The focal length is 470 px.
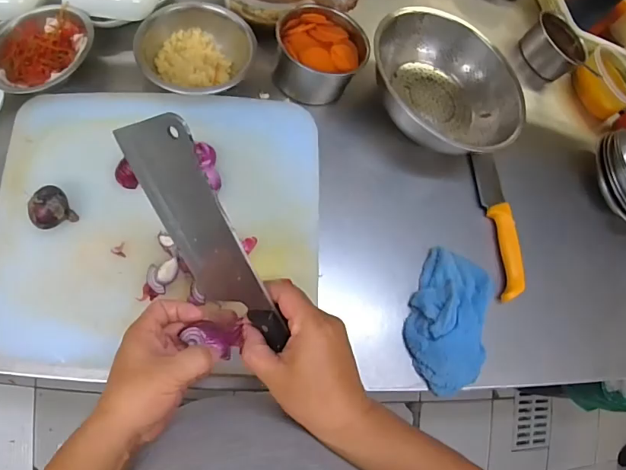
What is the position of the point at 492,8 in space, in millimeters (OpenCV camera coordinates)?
(406, -489, 881)

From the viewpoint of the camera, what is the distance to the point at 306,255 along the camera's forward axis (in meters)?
0.549

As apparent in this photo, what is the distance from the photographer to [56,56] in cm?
54.6

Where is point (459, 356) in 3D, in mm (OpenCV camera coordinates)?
(194, 149, 574)

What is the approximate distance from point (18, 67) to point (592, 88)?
1.012 m

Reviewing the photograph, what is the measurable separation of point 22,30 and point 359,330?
63.0 cm

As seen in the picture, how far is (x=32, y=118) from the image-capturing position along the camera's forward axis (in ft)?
1.697

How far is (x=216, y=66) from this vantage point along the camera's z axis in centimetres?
60.4

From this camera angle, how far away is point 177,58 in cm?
60.6

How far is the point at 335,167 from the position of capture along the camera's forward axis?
25.65 inches

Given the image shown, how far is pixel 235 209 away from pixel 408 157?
0.283 m

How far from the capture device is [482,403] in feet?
5.136

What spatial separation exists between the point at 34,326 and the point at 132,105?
11.97 inches

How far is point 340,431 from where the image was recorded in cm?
34.2

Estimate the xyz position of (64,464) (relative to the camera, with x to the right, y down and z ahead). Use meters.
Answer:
(-0.193, 0.182, 0.302)

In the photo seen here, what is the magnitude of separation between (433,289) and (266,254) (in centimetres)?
22.4

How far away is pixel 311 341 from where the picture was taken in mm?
350
